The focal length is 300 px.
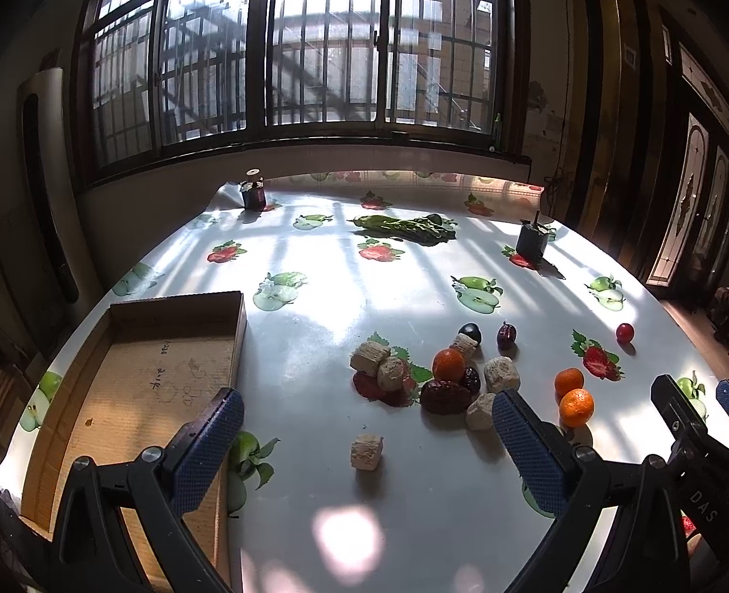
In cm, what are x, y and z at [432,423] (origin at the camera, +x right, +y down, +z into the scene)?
(5.6, 10.5, 22.4)

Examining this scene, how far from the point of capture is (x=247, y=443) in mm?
202

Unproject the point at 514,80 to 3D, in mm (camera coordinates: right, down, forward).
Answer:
(715, -1046, 1000)

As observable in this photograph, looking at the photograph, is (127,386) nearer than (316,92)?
Yes

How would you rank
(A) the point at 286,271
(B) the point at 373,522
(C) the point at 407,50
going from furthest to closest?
1. (C) the point at 407,50
2. (A) the point at 286,271
3. (B) the point at 373,522

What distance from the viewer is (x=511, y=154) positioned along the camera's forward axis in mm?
1219

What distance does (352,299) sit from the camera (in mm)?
367

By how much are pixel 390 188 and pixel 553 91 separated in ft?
3.974

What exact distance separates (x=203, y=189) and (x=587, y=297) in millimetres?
1561

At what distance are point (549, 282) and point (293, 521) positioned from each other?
18.65 inches

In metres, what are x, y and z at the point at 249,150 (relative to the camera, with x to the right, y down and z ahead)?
(-0.536, -0.678, 1.183)

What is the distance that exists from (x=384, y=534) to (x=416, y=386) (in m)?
0.137

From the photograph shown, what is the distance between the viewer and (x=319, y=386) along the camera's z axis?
0.255 meters

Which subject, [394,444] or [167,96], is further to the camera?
[167,96]

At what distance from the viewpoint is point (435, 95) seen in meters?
1.175

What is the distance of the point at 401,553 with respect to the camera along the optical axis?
0.445 ft

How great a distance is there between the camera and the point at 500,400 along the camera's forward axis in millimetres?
97

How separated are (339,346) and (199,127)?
5.224ft

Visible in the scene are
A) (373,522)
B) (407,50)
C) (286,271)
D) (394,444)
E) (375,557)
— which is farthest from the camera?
(407,50)

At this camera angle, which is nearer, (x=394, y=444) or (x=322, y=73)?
(x=394, y=444)

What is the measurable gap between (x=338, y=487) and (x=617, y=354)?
368mm

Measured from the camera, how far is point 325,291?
1.244ft

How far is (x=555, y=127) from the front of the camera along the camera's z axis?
110.8 cm
